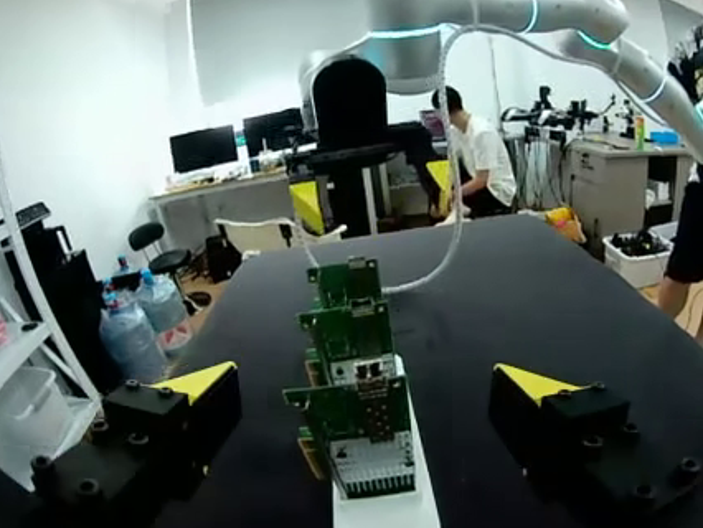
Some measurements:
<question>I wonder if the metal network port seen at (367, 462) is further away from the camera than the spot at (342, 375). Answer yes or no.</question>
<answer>no</answer>
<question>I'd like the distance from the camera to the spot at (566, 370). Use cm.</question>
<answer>around 31.6 cm</answer>
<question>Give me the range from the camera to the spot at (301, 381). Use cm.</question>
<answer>around 38.9 cm</answer>
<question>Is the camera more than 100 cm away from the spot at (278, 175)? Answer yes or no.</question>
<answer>yes</answer>
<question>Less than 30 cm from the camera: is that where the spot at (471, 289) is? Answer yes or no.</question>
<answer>no</answer>
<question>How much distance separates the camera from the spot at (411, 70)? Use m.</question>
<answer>around 0.397 m</answer>
